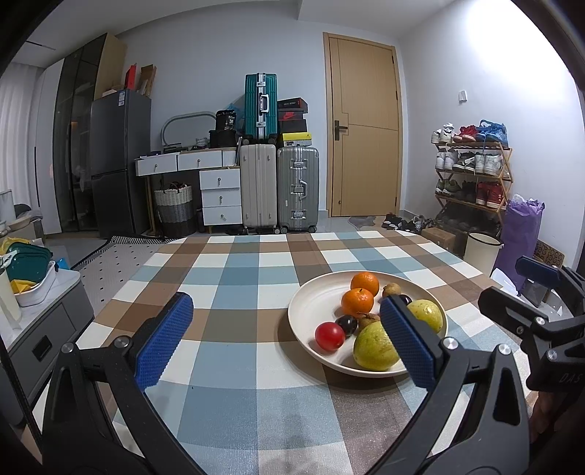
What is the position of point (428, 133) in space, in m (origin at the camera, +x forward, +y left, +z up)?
(1.826, -1.471, 0.985)

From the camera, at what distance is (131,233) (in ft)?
5.85

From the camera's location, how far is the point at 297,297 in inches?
10.77

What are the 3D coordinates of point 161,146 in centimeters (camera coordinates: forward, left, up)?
(202.9, 133.8, 88.7)

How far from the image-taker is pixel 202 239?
0.54 m

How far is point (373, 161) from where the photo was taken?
230.2 cm

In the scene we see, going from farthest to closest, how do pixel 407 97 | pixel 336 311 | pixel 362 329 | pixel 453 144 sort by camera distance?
pixel 407 97 > pixel 453 144 > pixel 336 311 > pixel 362 329

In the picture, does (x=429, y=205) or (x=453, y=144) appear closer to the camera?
(x=453, y=144)

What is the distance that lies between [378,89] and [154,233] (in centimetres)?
283.5

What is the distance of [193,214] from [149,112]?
1283mm

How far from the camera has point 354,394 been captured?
0.15 metres

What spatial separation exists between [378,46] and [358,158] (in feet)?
5.00

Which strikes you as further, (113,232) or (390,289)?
(113,232)

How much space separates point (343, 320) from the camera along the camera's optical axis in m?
0.22

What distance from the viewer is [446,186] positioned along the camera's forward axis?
138.3 cm

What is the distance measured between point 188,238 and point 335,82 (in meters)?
2.29

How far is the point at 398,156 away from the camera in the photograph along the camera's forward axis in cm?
230.0

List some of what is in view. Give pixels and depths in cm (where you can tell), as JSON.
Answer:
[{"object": "tomato", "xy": [329, 335], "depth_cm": 19.8}, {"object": "tub", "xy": [33, 289]}, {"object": "checkered table", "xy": [238, 278], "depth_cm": 36.2}, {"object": "yellow-green fruit", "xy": [373, 346], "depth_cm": 16.1}]
